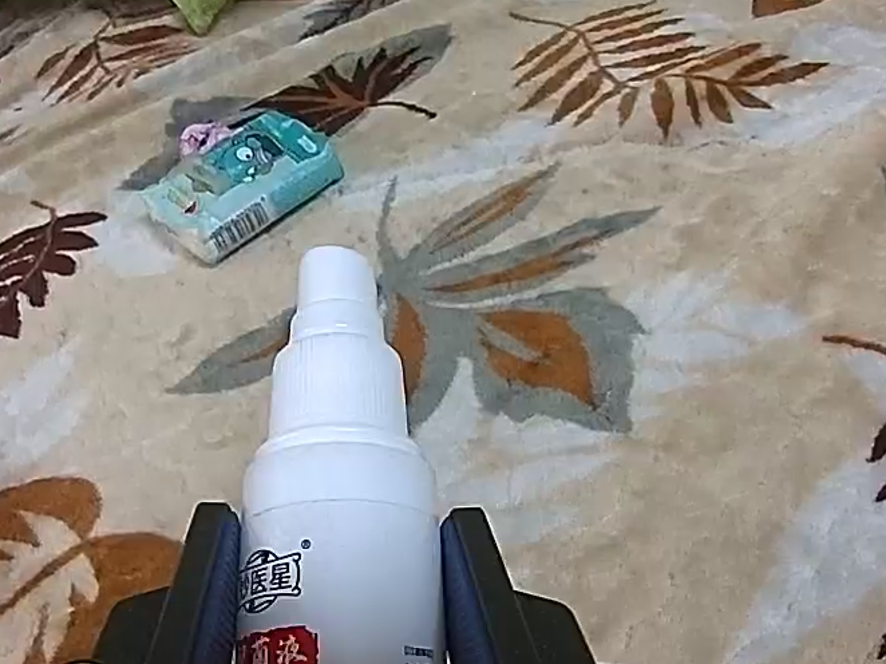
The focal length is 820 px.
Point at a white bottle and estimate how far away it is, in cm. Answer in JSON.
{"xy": [343, 592], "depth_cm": 10.1}
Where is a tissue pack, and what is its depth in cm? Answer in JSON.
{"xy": [238, 182], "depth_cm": 34.2}
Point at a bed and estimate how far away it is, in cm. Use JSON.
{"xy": [882, 217], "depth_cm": 25.1}
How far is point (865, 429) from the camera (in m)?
0.195
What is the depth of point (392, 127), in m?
0.381
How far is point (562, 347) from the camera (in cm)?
25.6
